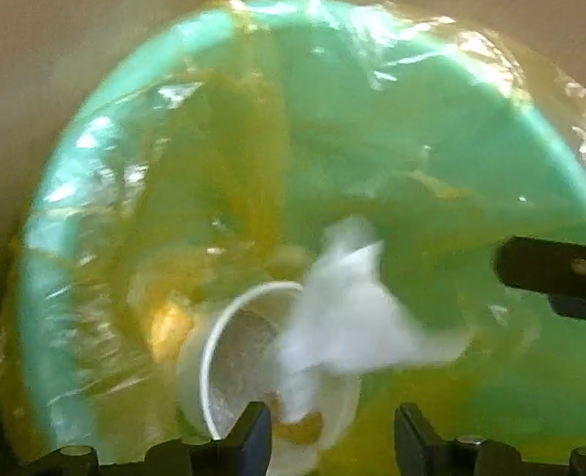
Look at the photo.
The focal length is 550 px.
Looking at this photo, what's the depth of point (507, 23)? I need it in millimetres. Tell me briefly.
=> Somewhere near 288 millimeters.
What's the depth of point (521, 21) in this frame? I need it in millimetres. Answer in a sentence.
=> It's 281 millimeters away.
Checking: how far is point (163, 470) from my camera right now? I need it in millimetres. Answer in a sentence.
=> It's 87 millimeters away.
